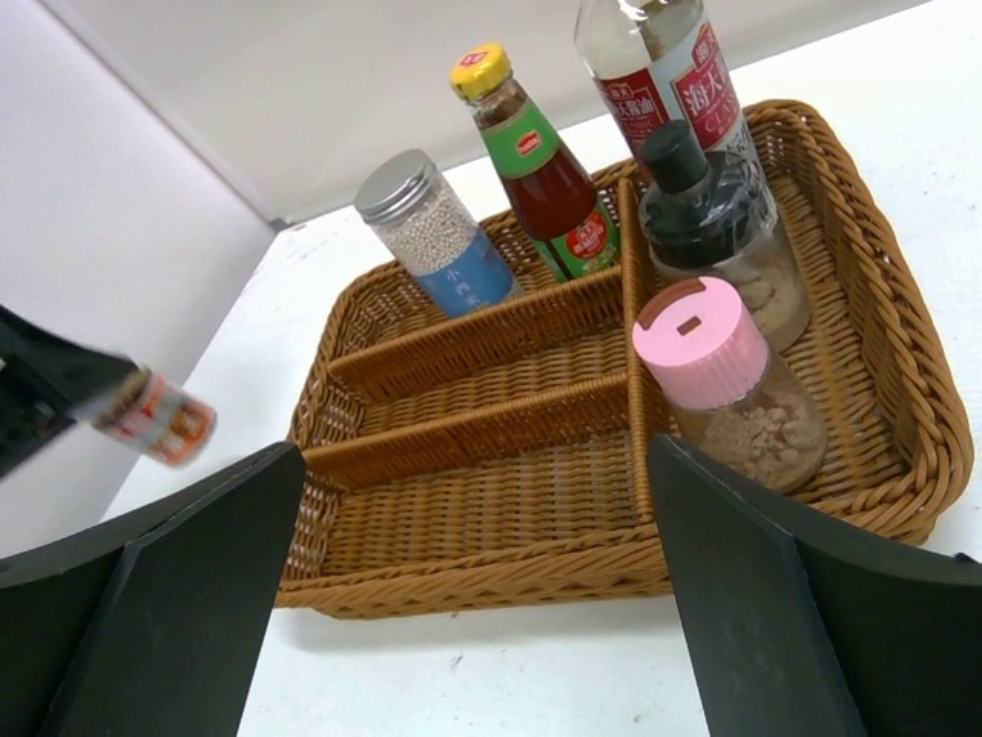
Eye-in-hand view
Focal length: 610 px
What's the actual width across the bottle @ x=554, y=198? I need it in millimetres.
41 millimetres
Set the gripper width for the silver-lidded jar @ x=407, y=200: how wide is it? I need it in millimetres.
55 millimetres
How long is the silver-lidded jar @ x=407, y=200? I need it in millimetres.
115 millimetres
